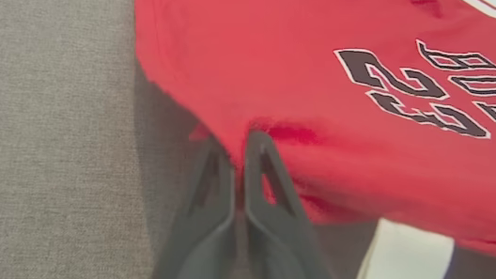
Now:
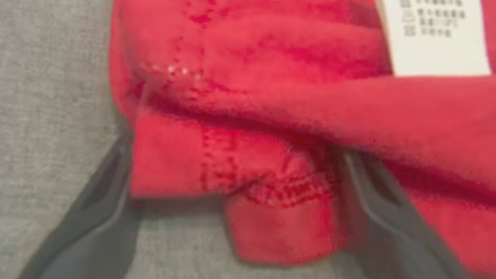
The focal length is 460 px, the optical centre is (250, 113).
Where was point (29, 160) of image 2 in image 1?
[104, 165]
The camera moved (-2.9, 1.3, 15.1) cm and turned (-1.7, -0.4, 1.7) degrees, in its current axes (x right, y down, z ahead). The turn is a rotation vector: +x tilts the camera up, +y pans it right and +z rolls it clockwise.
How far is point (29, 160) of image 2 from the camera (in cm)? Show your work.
Same point in image 1: (104, 165)
Lens distortion: small
Corrected for the turn = (104, 165) rotated by (1.7, 0.4, -1.7) degrees = (109, 155)
Parallax in x = 109 - 29 = 80 px
Pixels from centre = 109 - 250 = -141 px
Depth = (focal length * move right - pixels from centre * move ahead) / parallax = (460 * (-2.9) - (-141) * 15.1) / 80 = (-1334 - (-2129.1)) / 80 = 795.1 / 80 = 9.9 cm
